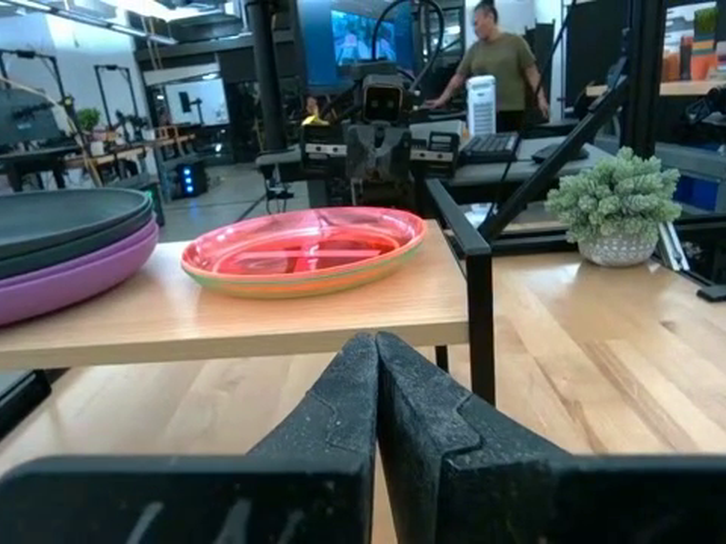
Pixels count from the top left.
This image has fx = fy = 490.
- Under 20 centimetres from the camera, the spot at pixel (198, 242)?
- No
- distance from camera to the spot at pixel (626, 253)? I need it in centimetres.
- 64.0 centimetres
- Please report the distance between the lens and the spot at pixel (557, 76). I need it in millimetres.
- 4158 millimetres
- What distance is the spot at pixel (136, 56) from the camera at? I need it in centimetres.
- 458.3 centimetres
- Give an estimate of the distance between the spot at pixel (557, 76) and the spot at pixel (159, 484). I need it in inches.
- 186.0 inches
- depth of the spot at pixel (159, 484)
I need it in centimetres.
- 3.3 centimetres
